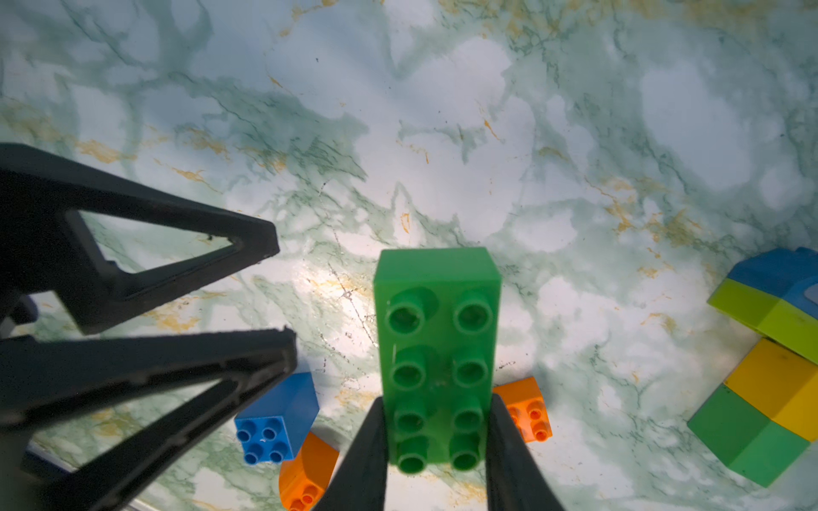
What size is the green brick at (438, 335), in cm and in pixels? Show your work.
Real size ≈ 6.3 cm
Opposite edges: (436, 249), (441, 463)
Apparent size = √((441 - 436)² + (463 - 249)²) = 214 px
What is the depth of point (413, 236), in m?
0.184
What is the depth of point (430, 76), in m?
0.162
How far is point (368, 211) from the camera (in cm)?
18.1
